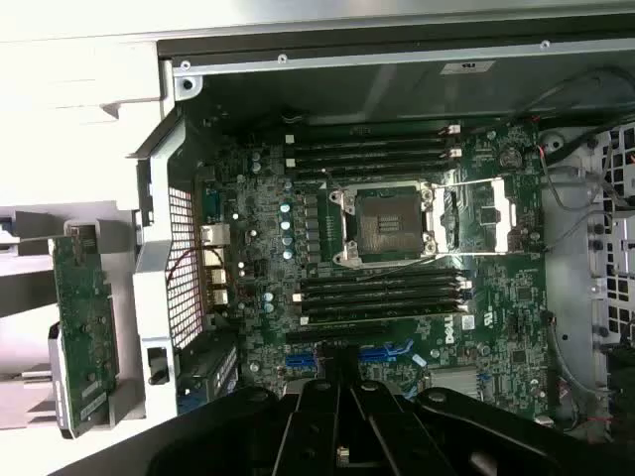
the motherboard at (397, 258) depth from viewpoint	35.2 cm
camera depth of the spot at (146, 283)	20.1 cm
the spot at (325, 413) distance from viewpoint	9.2 cm
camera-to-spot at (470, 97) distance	30.1 cm
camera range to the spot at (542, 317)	35.4 cm
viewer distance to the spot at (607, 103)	33.6 cm
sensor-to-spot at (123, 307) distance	36.4 cm
